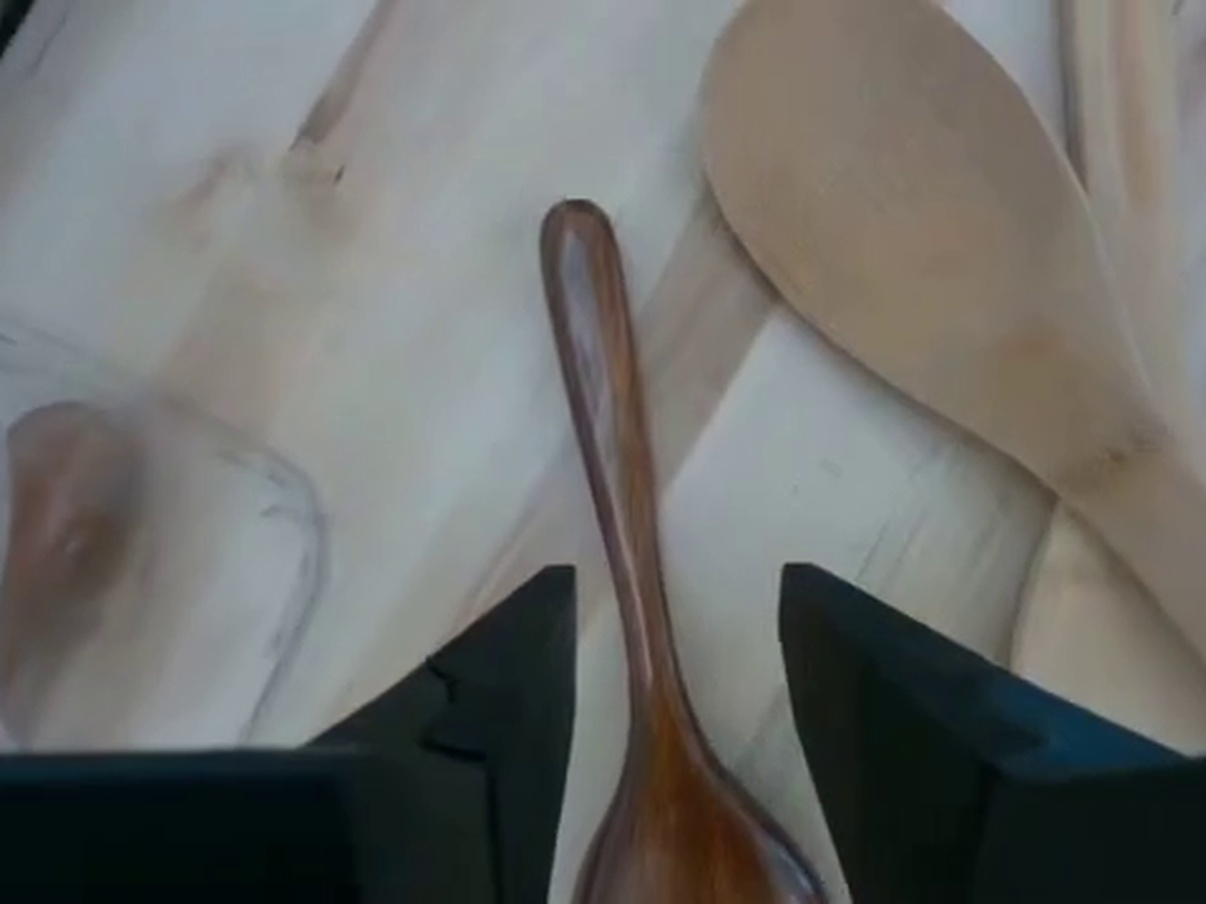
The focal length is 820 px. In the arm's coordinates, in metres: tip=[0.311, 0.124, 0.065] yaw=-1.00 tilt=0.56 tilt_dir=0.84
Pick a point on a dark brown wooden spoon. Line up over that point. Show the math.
Dark brown wooden spoon: pixel (613, 477)
Where the gripper would land: (715, 605)
Error right in the picture ≈ -0.021 m
Error up in the picture ≈ 0.029 m
Picture right, in the arm's axes = (cos(yaw), sin(yaw)) = (cos(-1.00), sin(-1.00)) = (0.540, -0.841)
Picture up, in the arm's axes = (-sin(yaw), cos(yaw)) = (0.841, 0.540)
Move = error right × picture right + error up × picture up = -0.021 × (0.540, -0.841) + 0.029 × (0.841, 0.540) = (0.013, 0.033) m
Goal = tip + move = (0.311, 0.124) + (0.013, 0.033) = (0.324, 0.157) m
Length of the move = √(0.013² + 0.033²) = 0.035 m
Already lined up (within 0.02 m)? 0.035 ≥ 0.02, so no
